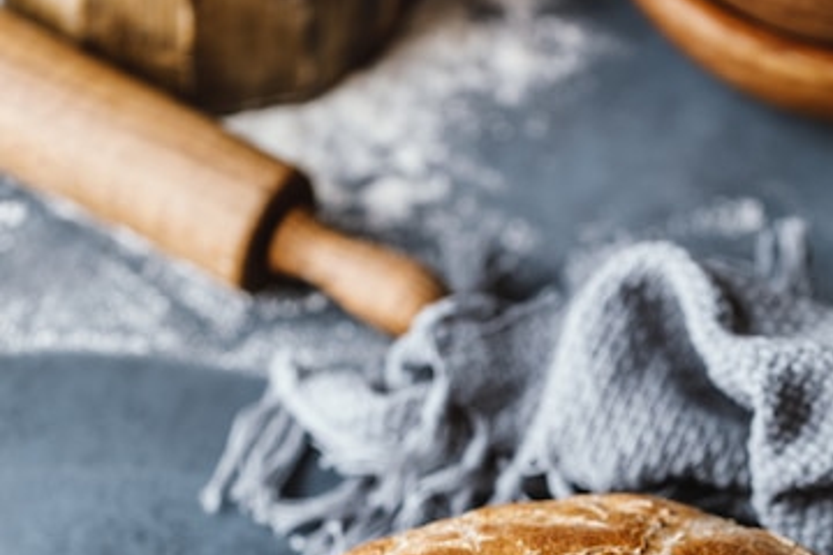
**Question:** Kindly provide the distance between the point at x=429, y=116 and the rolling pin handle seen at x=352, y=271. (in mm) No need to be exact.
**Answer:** 148 millimetres

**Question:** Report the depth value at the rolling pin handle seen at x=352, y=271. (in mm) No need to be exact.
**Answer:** 1135 millimetres

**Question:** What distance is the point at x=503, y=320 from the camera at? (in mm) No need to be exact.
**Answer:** 1106 millimetres

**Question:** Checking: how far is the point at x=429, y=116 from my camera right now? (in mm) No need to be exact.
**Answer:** 1254 millimetres

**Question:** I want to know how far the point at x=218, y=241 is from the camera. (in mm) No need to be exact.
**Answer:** 1135 millimetres

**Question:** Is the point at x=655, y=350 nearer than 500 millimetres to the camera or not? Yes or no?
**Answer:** no

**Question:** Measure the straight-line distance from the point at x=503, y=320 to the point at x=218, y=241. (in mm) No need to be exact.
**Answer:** 122 millimetres

